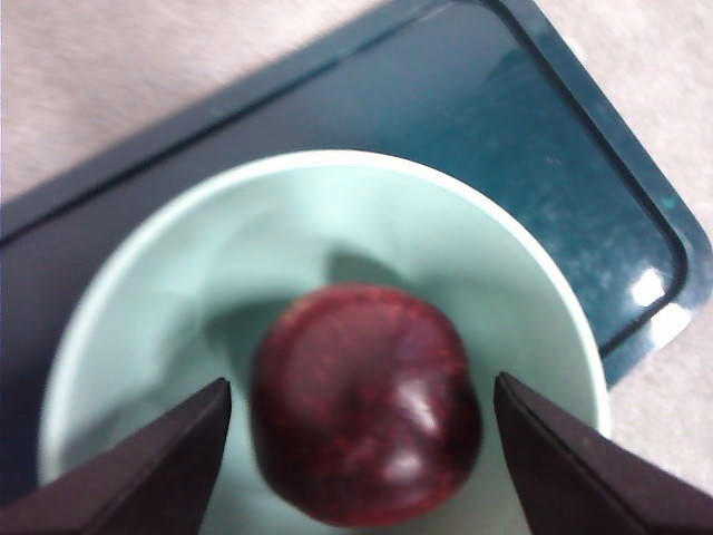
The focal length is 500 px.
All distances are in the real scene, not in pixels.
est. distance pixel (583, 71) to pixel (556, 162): 40 mm
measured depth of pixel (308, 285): 167 mm
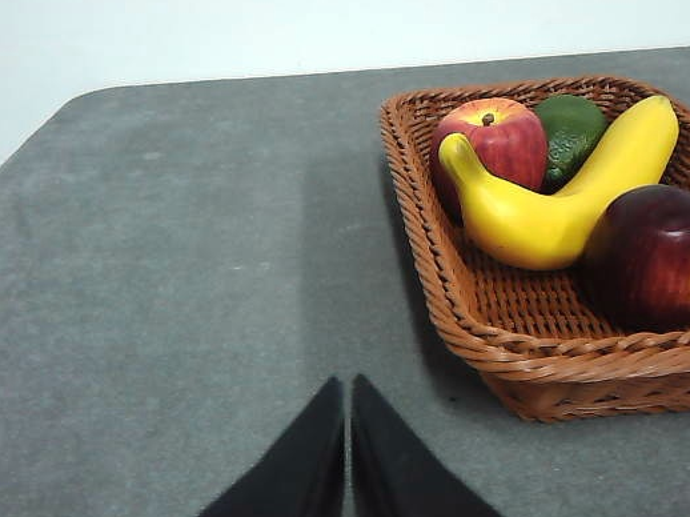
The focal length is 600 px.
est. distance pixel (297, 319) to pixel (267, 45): 441 mm
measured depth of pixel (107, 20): 649 mm
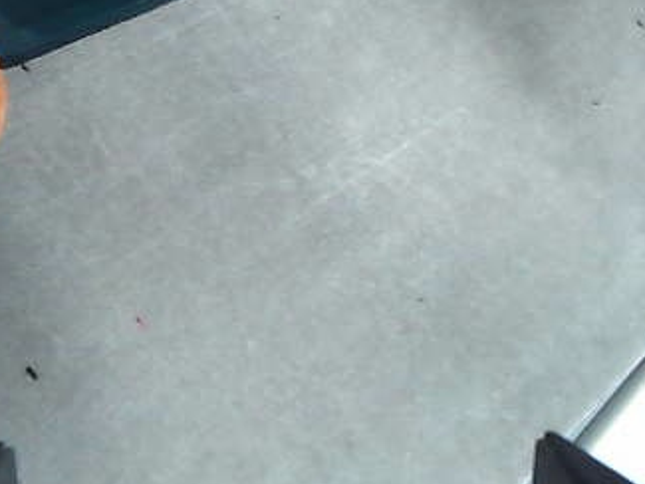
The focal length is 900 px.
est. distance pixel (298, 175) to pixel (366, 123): 47 mm
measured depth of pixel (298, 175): 386 mm
